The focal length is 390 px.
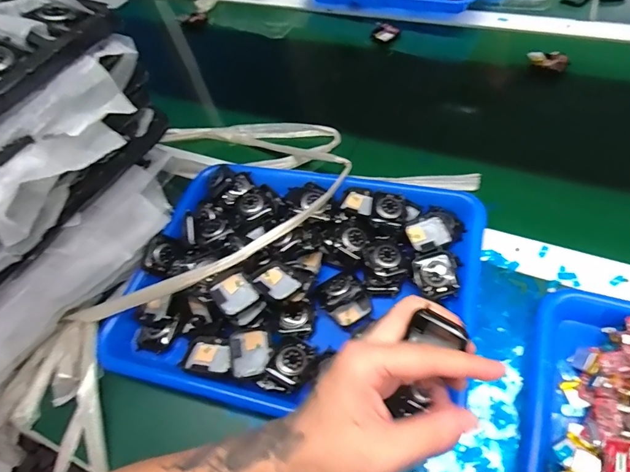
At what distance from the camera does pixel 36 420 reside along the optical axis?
37.8 cm

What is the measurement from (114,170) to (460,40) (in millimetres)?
599

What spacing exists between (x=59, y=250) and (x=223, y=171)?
0.17m

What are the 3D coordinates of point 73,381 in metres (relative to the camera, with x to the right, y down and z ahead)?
(-0.207, 0.126, 0.360)

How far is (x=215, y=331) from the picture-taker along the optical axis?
0.38 metres

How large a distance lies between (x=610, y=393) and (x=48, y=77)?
0.48m

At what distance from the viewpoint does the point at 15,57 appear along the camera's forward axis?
11.80 inches

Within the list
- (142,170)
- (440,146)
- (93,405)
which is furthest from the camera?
(440,146)

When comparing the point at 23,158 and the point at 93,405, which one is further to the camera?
the point at 93,405

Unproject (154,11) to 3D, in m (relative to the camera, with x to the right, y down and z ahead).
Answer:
(-0.338, -0.480, 0.870)

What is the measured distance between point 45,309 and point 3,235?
0.10 metres

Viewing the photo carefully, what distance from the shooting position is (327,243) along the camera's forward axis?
0.38 meters

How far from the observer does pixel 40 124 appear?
30.6 centimetres

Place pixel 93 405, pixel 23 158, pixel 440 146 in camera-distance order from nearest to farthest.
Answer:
pixel 23 158
pixel 93 405
pixel 440 146

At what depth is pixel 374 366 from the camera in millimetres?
217

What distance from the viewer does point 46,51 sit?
1.006ft

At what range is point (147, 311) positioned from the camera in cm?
39.8

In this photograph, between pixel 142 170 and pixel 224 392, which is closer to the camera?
pixel 224 392

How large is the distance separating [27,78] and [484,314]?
0.41m

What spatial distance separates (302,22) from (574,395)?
0.86 m

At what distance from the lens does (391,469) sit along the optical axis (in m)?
0.21

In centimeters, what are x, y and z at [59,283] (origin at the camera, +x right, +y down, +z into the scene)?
(-22.6, 4.3, 37.3)

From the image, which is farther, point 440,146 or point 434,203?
point 440,146
